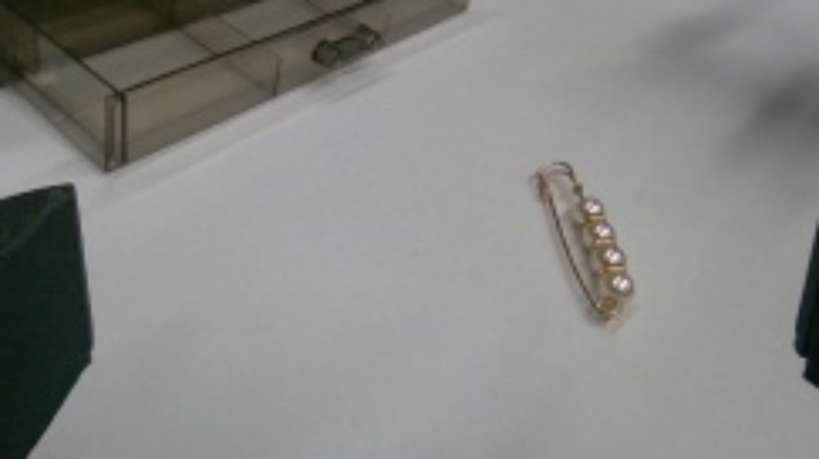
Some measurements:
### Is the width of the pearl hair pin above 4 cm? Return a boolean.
False

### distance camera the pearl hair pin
23.9 cm

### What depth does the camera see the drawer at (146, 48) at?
31.0 cm

